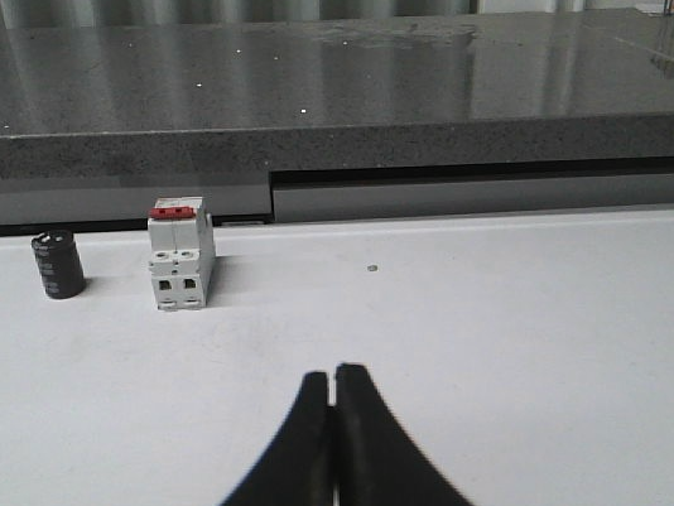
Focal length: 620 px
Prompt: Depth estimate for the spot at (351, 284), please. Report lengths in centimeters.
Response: Approx. 49 cm

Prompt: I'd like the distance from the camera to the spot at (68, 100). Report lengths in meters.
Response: Approx. 0.62 m

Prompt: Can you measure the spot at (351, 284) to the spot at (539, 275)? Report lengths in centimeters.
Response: Approx. 15 cm

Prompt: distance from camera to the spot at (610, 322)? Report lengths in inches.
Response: Approx. 17 in

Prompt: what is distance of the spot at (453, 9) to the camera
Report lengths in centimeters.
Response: Approx. 103 cm

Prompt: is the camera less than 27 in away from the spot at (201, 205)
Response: Yes

